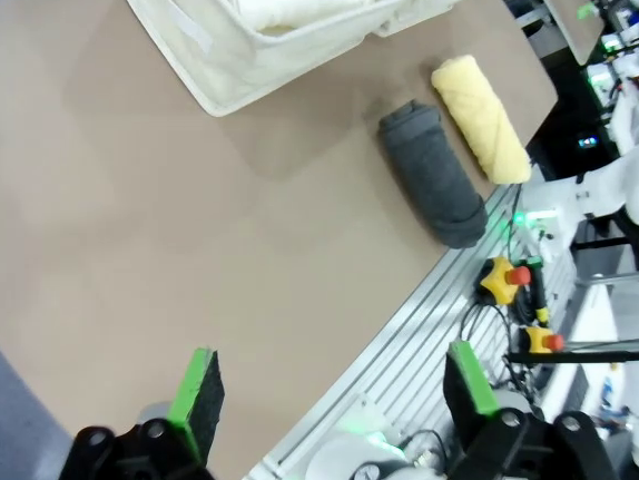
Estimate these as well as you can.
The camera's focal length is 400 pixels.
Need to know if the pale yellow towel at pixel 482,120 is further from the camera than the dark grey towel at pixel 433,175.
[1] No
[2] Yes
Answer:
[2]
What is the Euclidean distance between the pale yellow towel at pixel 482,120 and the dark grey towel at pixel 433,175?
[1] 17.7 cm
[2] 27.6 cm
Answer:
[1]
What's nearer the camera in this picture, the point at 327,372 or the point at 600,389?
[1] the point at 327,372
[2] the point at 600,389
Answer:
[1]
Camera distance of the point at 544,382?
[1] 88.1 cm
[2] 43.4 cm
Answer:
[1]
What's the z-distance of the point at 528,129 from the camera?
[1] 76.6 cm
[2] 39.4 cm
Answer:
[1]
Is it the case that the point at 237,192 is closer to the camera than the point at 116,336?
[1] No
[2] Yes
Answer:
[1]
